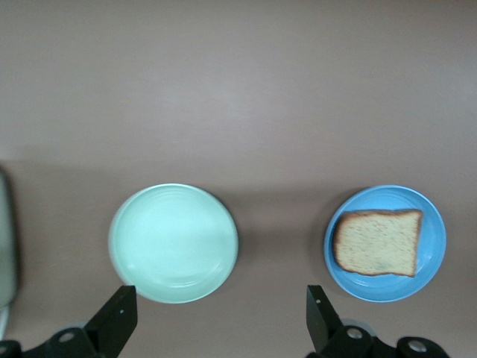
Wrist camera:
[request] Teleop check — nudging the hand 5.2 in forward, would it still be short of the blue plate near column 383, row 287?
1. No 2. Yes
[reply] 2. Yes
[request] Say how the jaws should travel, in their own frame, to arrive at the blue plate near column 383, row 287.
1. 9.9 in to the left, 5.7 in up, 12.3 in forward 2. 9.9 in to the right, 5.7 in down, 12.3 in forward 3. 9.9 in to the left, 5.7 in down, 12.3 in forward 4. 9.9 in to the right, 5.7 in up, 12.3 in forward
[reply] 2. 9.9 in to the right, 5.7 in down, 12.3 in forward
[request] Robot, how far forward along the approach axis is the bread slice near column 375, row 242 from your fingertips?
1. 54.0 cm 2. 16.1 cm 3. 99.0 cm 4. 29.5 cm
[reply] 4. 29.5 cm
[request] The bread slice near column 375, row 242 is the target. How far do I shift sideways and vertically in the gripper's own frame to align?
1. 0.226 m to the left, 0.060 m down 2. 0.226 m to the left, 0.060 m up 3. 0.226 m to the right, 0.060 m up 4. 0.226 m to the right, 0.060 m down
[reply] 4. 0.226 m to the right, 0.060 m down
